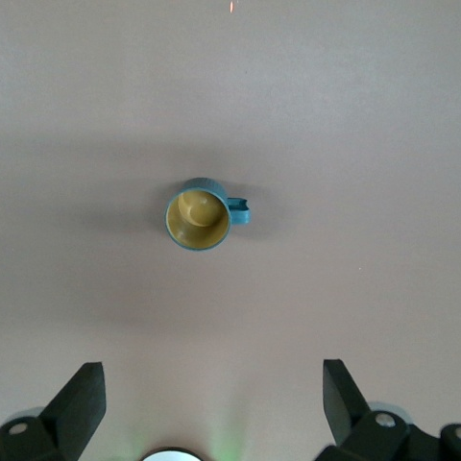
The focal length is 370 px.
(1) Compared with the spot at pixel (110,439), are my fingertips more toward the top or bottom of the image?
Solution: top
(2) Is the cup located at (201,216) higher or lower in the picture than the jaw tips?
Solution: higher
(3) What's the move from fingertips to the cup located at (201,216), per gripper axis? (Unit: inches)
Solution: left 1.6 in, up 1.5 in and forward 15.2 in
